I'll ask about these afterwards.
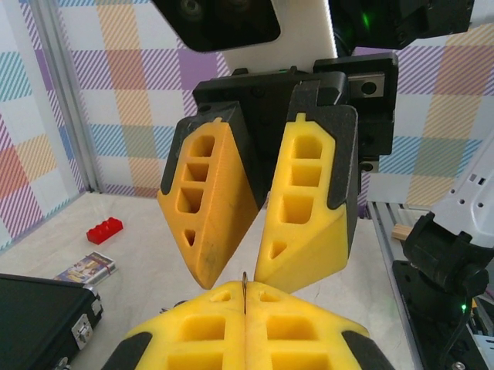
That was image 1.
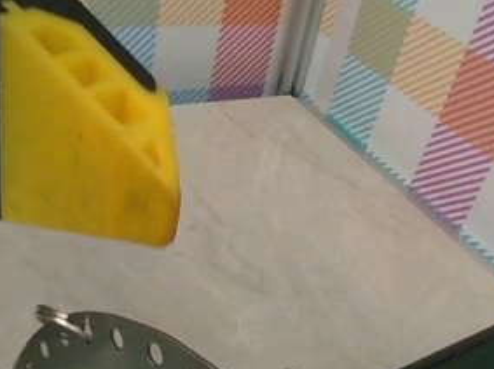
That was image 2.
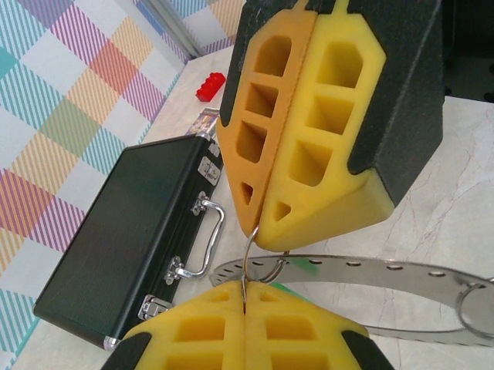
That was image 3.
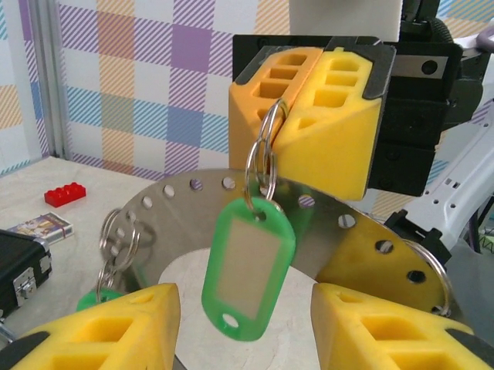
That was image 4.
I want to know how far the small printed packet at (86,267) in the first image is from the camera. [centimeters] 50.8 centimetres
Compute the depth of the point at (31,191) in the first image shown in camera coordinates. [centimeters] 68.0 centimetres
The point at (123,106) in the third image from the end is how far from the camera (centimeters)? 16.5 centimetres
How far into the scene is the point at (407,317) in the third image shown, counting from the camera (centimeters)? 24.4 centimetres
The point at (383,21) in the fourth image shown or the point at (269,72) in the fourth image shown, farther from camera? the point at (383,21) in the fourth image shown
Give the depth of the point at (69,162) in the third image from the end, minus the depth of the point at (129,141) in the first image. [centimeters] -62.3 centimetres
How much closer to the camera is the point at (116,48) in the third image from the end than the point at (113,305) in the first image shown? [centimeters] 28.6 centimetres
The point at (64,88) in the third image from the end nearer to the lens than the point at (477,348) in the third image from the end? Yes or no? yes
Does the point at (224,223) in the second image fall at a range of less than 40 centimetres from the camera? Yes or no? no
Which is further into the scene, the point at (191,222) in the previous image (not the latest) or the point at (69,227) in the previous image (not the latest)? the point at (69,227) in the previous image (not the latest)
